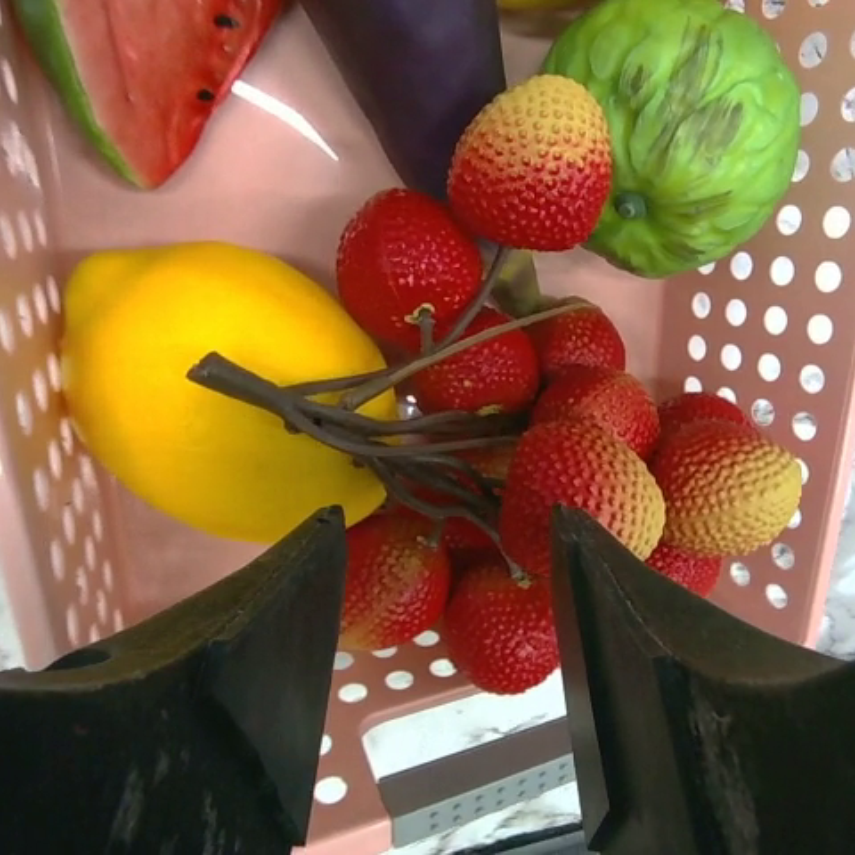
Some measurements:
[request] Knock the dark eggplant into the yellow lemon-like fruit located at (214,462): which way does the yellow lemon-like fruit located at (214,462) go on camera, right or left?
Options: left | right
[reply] left
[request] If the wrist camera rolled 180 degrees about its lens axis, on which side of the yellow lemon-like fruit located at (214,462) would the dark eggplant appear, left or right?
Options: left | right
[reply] left
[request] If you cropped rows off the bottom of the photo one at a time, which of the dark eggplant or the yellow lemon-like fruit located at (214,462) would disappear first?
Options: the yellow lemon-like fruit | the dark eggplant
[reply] the yellow lemon-like fruit
